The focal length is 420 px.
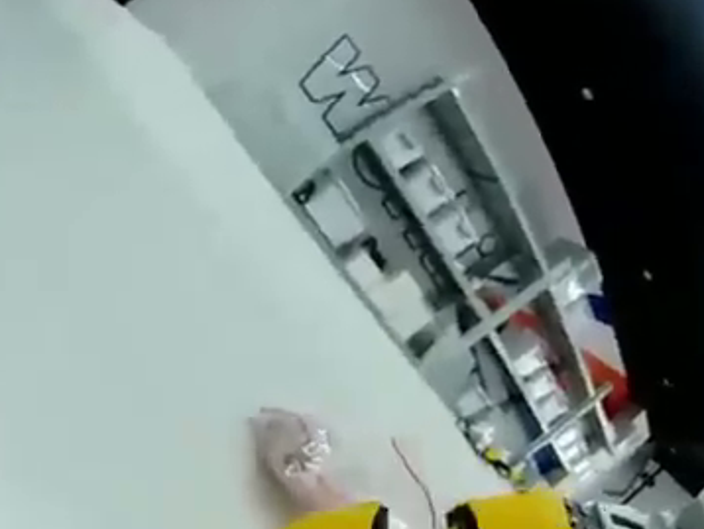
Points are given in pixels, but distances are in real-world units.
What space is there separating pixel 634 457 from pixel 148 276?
17.744 feet

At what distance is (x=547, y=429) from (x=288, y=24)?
3.915 metres

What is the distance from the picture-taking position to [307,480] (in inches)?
6.49

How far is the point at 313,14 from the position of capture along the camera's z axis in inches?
95.57

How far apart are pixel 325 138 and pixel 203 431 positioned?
279.1 centimetres

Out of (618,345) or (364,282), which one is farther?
(618,345)

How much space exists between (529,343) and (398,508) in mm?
3341

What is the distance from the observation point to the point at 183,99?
66.5 cm

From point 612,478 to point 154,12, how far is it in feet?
20.093

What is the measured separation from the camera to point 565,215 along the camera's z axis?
11.242ft

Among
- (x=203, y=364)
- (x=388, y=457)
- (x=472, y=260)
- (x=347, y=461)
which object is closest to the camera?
(x=203, y=364)

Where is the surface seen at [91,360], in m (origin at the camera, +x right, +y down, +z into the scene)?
(-0.091, 0.029, 0.120)

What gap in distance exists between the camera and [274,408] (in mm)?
229

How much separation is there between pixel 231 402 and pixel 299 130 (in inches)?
107.32

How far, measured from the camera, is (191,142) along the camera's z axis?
0.505 m

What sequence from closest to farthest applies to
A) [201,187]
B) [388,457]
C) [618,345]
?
[388,457] → [201,187] → [618,345]

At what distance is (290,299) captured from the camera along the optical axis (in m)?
0.446

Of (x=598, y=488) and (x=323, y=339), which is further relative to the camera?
(x=598, y=488)

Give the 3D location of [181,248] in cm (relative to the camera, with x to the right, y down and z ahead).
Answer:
(-11.5, -1.3, 26.5)

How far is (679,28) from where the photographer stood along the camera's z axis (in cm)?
147.9

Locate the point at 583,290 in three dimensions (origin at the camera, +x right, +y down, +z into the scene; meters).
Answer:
(1.934, 0.176, 3.129)

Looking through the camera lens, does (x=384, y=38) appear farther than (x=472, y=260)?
No

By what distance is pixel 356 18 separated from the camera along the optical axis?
250.1 centimetres
